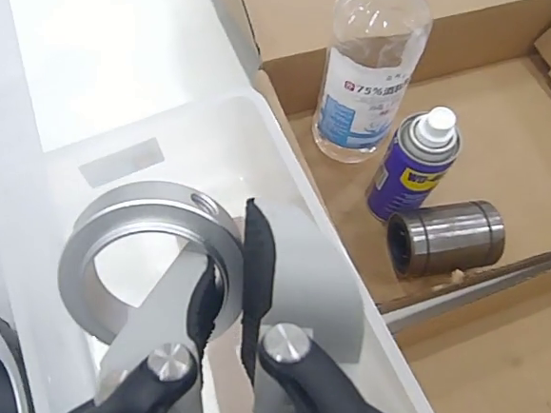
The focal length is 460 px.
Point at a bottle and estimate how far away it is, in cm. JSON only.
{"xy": [382, 17], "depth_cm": 28.2}
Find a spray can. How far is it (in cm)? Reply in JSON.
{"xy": [424, 147], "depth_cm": 29.9}
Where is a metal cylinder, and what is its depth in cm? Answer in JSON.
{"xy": [442, 237], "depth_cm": 32.8}
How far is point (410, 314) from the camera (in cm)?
29.2
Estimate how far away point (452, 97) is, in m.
0.435
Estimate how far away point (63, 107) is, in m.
0.443
